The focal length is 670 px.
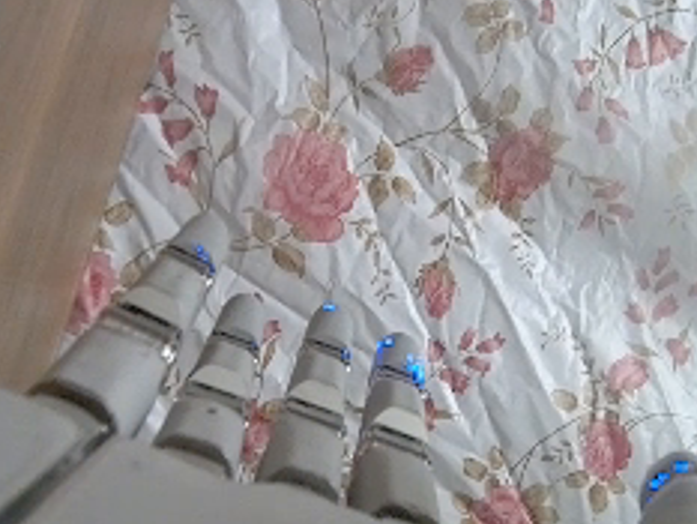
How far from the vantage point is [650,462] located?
567 mm

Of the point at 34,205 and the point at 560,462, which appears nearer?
the point at 34,205

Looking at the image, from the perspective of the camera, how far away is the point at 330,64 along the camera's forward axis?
1.823 ft

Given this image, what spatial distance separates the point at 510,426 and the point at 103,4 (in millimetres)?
411

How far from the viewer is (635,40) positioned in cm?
57.1

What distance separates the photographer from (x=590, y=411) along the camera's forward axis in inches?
22.13

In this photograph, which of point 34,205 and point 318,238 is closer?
point 34,205

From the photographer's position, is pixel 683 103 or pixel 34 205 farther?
pixel 683 103

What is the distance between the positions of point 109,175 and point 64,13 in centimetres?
17.5

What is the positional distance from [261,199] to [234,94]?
3.06 inches

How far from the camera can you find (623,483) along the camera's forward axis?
562mm

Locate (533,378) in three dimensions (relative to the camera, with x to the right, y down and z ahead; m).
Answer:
(0.157, 0.093, 0.557)

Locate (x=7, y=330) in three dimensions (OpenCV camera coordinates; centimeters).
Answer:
(-19.5, 3.8, 38.6)

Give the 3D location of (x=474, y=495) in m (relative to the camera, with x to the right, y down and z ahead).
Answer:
(0.107, 0.185, 0.552)

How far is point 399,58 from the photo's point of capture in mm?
556

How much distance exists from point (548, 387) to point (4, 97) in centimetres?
44.2

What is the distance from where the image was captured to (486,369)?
55.2cm

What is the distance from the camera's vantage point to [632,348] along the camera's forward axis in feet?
1.89

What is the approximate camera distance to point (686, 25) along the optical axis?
1.891 ft

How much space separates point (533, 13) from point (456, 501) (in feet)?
1.23

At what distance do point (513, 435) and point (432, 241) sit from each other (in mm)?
166
